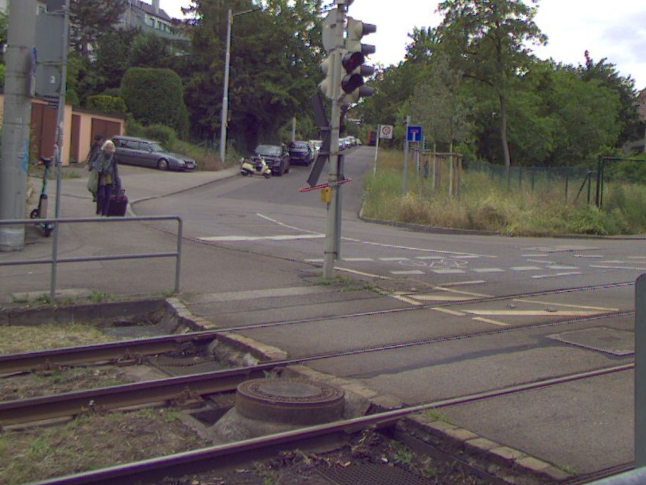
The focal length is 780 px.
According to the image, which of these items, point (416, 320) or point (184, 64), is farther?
point (184, 64)

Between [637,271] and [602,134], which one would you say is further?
[602,134]

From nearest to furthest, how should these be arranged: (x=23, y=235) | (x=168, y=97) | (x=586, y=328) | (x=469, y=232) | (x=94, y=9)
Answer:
(x=586, y=328)
(x=23, y=235)
(x=469, y=232)
(x=168, y=97)
(x=94, y=9)

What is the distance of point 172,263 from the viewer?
9483 millimetres

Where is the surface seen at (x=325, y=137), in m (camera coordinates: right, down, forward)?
(0.03, -1.36, 10.58)

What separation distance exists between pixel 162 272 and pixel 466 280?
400 cm

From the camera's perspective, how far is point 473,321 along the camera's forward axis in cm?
790

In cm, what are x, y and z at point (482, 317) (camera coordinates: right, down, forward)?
(159, 72, 803)

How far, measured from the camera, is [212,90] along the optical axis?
159 feet

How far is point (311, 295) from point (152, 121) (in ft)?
111

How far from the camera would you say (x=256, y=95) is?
48.1m

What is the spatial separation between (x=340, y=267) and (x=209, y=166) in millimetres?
28141

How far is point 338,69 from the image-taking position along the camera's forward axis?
10361 millimetres

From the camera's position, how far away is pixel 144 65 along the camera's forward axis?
145 feet

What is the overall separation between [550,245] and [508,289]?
485 centimetres

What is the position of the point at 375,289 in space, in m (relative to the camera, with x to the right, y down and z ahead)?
(0.62, 0.54, 9.60)

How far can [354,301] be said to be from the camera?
894cm

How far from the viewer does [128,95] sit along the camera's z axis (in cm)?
4429

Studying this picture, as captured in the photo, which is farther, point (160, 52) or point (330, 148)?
point (160, 52)

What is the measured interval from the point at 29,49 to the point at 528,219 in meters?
12.0

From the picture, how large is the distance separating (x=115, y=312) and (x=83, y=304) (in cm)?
36

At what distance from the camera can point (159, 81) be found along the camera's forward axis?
4425 cm

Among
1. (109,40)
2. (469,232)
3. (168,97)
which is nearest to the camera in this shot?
(469,232)
